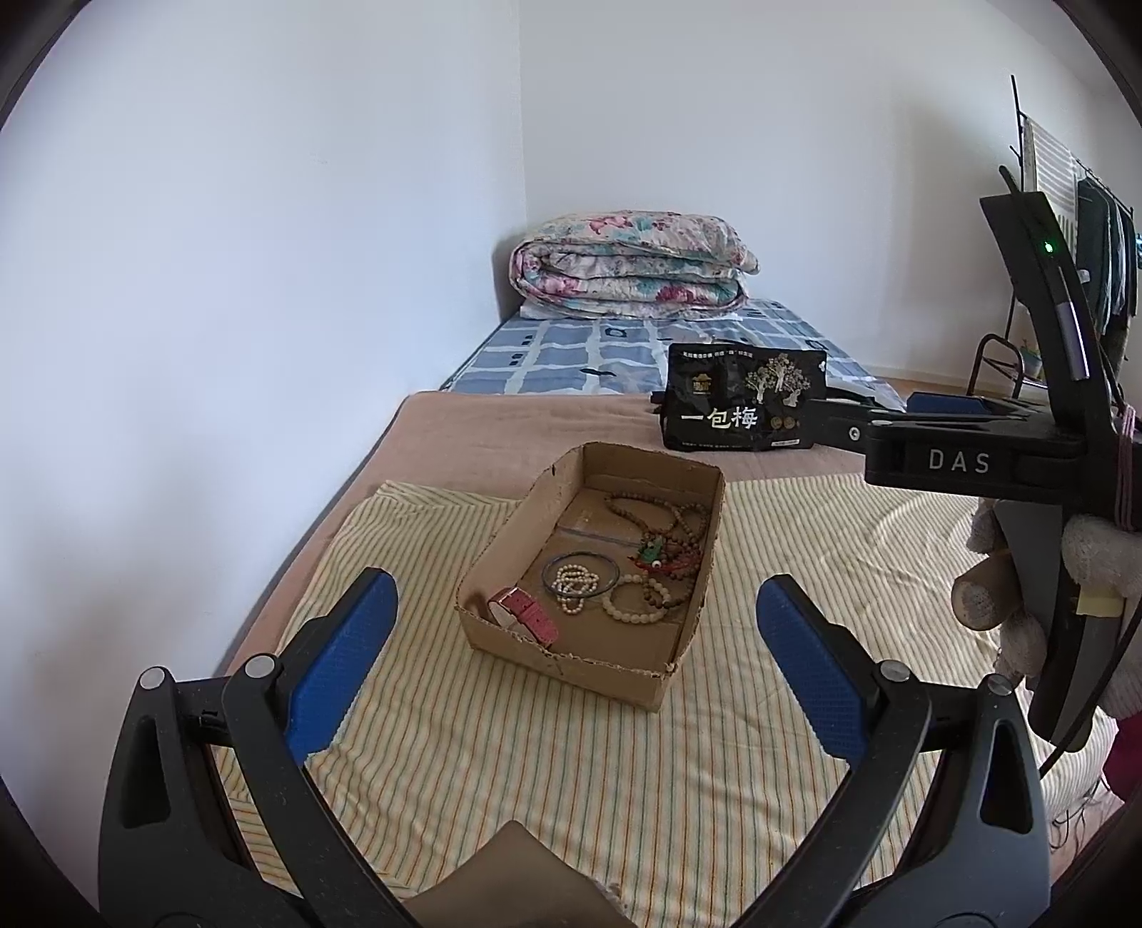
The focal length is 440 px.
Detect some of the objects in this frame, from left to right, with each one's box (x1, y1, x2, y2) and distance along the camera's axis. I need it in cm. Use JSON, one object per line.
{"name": "cardboard box", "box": [456, 443, 724, 710], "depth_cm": 47.7}
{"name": "red wristwatch", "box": [487, 587, 558, 647], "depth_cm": 29.8}
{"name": "floral folded quilt", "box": [510, 211, 758, 318], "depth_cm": 120.4}

